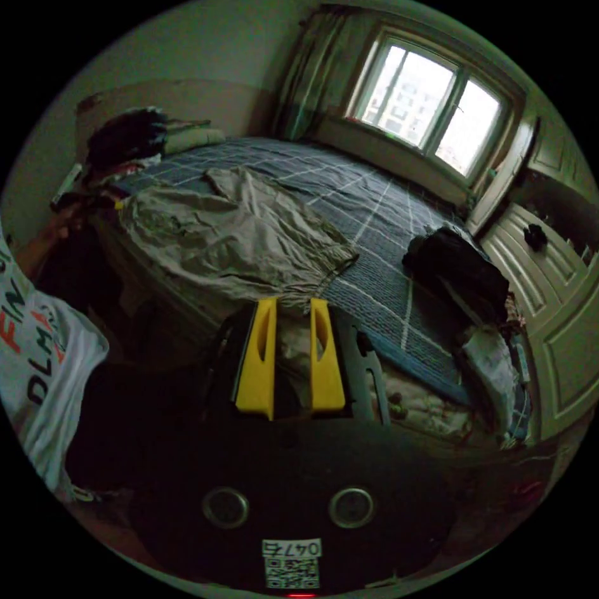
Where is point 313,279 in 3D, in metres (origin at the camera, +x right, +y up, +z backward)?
(0.023, 0.034, -0.302)

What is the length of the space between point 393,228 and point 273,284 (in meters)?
0.567

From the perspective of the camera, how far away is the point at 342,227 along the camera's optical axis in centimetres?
48.4

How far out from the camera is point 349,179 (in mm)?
868

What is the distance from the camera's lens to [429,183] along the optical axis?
4.351 feet

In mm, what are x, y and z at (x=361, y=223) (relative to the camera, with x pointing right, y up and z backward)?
(203, 252, -538)

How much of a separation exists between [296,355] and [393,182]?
5.831ft

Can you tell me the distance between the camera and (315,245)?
1.175ft

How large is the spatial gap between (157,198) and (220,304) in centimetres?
38.3

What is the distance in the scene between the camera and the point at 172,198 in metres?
0.342

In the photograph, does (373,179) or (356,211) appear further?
(373,179)

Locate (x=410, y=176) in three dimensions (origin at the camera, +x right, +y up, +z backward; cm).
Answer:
(114.4, 127.6, -138.1)

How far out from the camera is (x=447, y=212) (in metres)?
1.279

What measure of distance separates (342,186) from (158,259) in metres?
0.820

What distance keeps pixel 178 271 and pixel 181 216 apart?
0.145m

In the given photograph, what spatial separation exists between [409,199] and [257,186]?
1.183m

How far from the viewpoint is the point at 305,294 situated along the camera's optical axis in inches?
11.00

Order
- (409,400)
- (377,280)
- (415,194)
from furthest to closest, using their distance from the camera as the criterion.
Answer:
(415,194), (377,280), (409,400)

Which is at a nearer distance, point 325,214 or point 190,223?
point 190,223

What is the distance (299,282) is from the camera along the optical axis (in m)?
0.289

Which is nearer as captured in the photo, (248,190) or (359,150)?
(248,190)

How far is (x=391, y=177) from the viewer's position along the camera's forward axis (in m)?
1.415

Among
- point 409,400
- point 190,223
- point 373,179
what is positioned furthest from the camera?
point 373,179
